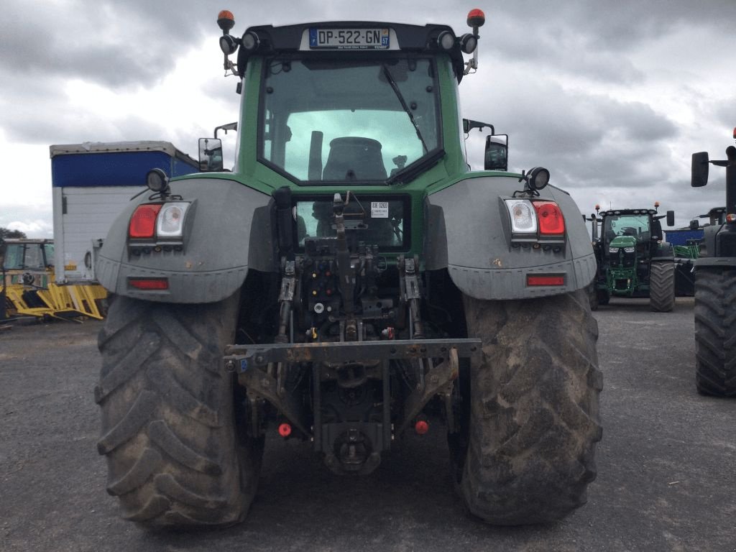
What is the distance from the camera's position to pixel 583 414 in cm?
276

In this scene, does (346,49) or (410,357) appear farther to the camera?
(346,49)

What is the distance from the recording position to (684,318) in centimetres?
1414

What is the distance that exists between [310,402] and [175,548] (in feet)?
2.88

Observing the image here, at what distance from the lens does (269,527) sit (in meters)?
3.15

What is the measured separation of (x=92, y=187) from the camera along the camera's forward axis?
1325 centimetres

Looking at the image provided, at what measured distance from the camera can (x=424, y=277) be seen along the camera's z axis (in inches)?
137

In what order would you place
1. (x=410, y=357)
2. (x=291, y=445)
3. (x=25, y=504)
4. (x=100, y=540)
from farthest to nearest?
(x=291, y=445) → (x=25, y=504) → (x=100, y=540) → (x=410, y=357)

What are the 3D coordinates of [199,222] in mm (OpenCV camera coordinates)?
(-737, -234, 2844)

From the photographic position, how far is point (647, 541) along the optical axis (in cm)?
297

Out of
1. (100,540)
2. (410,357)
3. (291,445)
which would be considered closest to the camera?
(410,357)

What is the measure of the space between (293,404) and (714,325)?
178 inches

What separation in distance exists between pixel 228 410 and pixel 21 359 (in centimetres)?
844

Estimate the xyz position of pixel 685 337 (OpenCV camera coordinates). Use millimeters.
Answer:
(5208, 1009, 10672)

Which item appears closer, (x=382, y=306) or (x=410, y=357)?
(x=410, y=357)

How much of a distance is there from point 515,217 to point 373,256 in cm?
78

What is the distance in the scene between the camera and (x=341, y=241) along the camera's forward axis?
2.78 meters

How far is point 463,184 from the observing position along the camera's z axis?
124 inches

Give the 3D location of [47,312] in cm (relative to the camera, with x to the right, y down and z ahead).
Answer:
(-728, 82, 1476)

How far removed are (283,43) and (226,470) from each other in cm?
240

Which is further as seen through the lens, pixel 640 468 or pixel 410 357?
pixel 640 468

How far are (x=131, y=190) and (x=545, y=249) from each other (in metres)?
12.0

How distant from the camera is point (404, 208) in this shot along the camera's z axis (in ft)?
11.8
